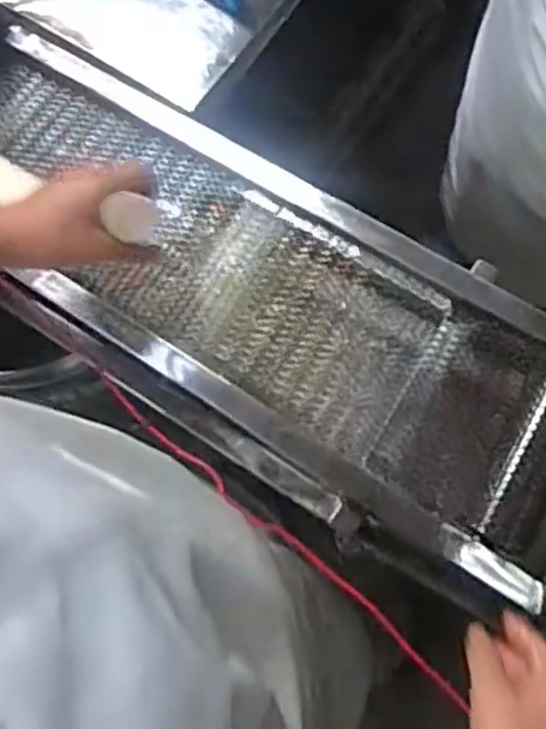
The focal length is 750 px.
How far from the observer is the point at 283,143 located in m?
1.104

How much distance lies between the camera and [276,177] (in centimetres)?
72.6

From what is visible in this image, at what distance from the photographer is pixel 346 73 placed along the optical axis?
1.170 metres

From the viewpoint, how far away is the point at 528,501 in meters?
0.659

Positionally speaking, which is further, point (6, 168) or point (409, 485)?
point (6, 168)

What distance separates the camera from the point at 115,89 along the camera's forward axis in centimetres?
77.6

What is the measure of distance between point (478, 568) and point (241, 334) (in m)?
0.281

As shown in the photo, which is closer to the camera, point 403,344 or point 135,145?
point 403,344

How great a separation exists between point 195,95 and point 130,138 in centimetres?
8.2

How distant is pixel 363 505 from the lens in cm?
65.7

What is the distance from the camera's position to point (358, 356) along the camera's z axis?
0.687 meters

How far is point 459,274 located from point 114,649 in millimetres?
493

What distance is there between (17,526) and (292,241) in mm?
465

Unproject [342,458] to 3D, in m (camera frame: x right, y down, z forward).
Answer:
(0.061, 0.076, 0.659)

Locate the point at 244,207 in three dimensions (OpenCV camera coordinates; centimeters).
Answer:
(-2.7, -15.5, 73.2)

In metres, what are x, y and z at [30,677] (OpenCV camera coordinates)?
(-0.072, 0.092, 0.260)

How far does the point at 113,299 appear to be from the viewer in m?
0.708

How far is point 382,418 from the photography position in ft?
2.229

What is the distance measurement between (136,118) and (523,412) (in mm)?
481

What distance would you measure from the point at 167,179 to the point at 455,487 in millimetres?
403
